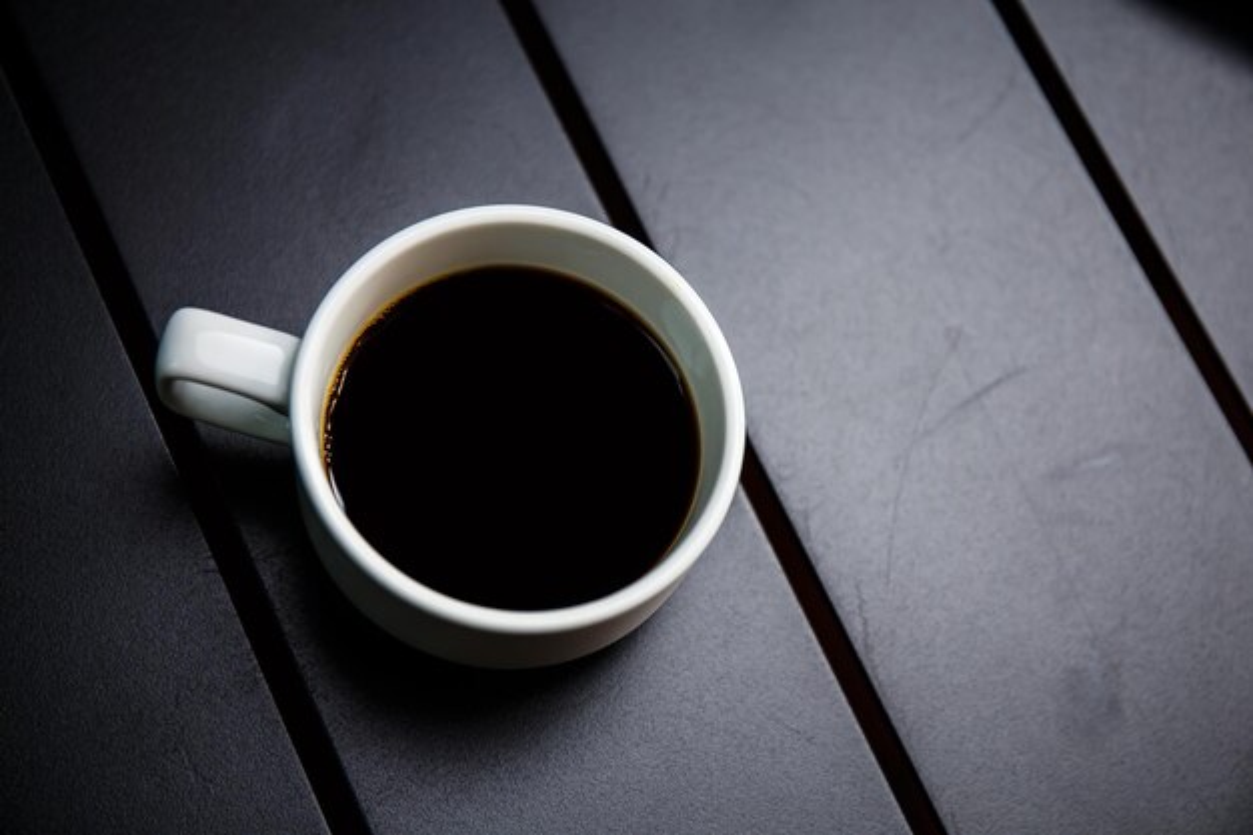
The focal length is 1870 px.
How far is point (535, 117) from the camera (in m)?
0.422
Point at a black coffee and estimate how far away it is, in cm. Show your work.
Location: (513, 439)
Edges: (337, 387), (693, 491)
Size in pixels = √((693 − 337)² + (491 − 387)²) = 371 px
Physical size ≈ 7.5 cm
Depth = focal length × physical size / size in pixels = 1870 × 7.5 / 371 = 37.8 cm
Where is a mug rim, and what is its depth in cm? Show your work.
Location: (471, 609)
Edges: (295, 369), (731, 493)
Size in pixels = √((731 − 295)² + (493 − 369)²) = 453 px
Physical size ≈ 8.4 cm
Depth = focal length × physical size / size in pixels = 1870 × 8.4 / 453 = 34.7 cm
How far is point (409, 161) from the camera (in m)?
0.418
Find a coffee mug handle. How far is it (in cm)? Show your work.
Location: (227, 373)
Edges: (163, 337), (287, 405)
Size in pixels = √((287 − 163)² + (405 − 337)²) = 141 px
Physical size ≈ 2.7 cm
Depth = focal length × physical size / size in pixels = 1870 × 2.7 / 141 = 35.8 cm
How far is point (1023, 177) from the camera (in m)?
0.435
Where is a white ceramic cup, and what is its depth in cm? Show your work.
Location: (309, 367)
Edges: (157, 363), (737, 463)
Size in pixels = √((737 − 157)² + (463 − 363)²) = 589 px
Physical size ≈ 11.2 cm
Depth = focal length × physical size / size in pixels = 1870 × 11.2 / 589 = 35.6 cm
